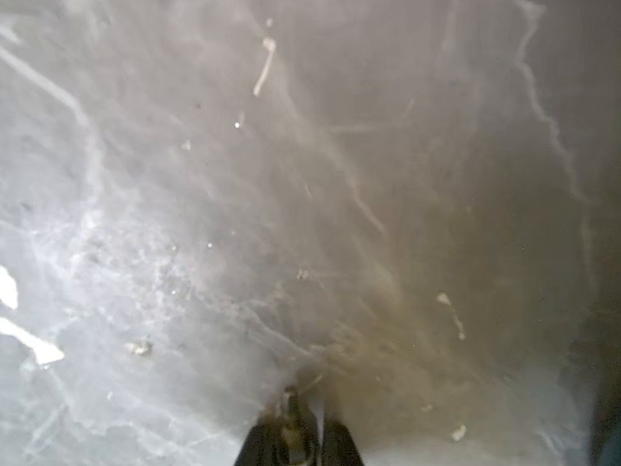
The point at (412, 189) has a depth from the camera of 7.7 cm.
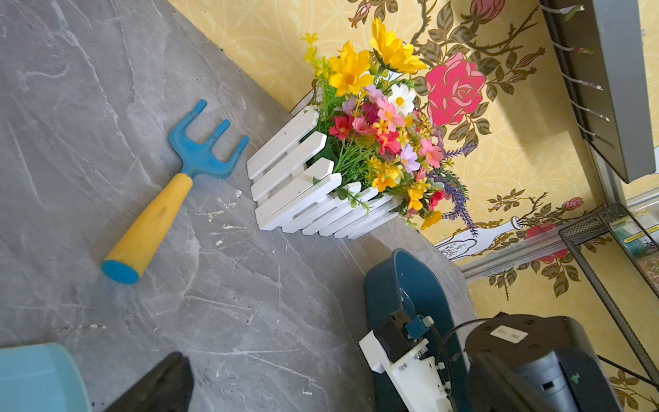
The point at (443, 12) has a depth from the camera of 44.2 cm.
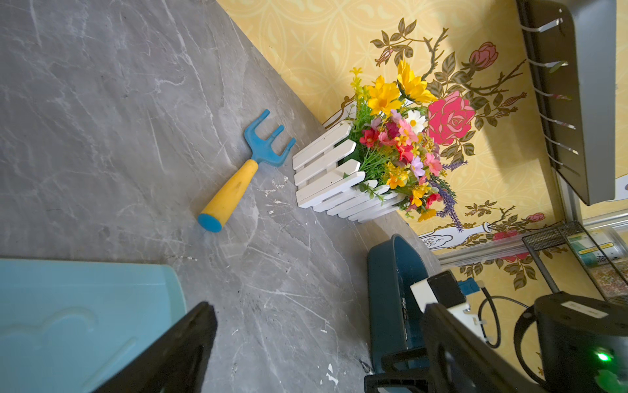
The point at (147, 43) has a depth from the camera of 25.4 cm.
